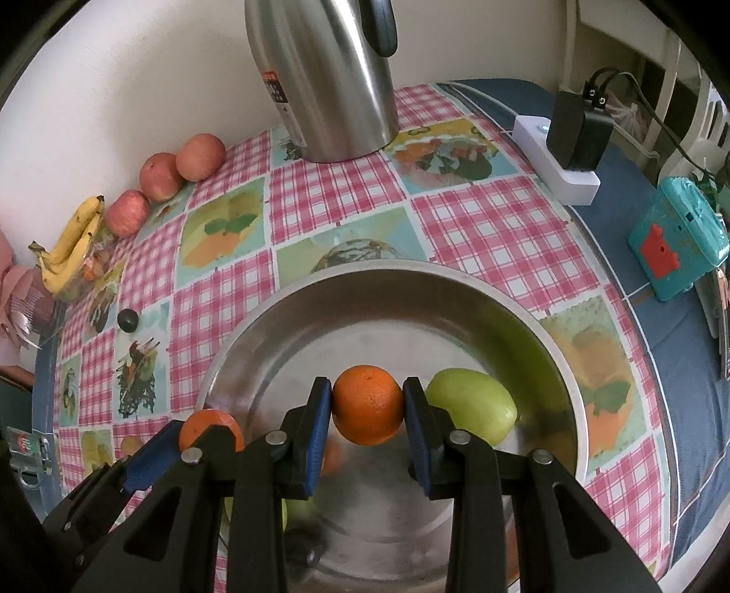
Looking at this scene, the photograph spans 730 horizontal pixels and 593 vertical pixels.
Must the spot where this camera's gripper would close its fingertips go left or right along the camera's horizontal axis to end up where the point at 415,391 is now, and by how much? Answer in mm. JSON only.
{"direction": "right", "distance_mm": 20}

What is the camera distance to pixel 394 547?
0.415 ft

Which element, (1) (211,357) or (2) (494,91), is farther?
(2) (494,91)

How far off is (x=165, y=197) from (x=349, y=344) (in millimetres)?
372

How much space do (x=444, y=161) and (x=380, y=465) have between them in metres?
0.259

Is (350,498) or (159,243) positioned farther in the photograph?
(159,243)

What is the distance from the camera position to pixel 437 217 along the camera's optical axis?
0.208 meters

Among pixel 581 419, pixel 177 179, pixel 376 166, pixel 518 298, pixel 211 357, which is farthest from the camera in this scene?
pixel 177 179

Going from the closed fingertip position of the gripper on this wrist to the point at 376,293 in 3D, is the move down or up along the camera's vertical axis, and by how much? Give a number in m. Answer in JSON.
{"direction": "up", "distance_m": 0.049}

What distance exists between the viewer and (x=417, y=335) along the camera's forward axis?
0.174m

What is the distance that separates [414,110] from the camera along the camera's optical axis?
284 millimetres

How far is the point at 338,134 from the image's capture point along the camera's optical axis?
233mm

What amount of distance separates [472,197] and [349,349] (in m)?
0.161

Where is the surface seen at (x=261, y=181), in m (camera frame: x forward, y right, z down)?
(0.277, -0.116, -0.150)

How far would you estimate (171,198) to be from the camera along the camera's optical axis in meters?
0.330

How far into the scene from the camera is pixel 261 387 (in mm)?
178

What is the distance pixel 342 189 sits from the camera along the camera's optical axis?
0.240 meters

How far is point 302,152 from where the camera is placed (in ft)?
0.872

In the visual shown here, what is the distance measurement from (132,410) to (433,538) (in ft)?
0.963

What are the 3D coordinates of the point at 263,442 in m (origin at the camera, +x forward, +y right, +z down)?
(0.074, -0.030, 0.039)

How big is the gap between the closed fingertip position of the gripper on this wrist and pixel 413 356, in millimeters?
52

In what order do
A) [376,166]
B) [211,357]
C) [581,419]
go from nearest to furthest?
[581,419], [211,357], [376,166]

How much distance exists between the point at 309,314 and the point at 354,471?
0.340 feet

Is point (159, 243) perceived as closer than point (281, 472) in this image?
No

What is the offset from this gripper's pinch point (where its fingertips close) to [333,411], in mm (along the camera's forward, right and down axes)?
(-10, -15, 7)

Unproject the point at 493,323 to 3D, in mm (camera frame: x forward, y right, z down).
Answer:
(148, 74, 5)

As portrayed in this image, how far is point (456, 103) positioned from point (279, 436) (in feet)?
1.303
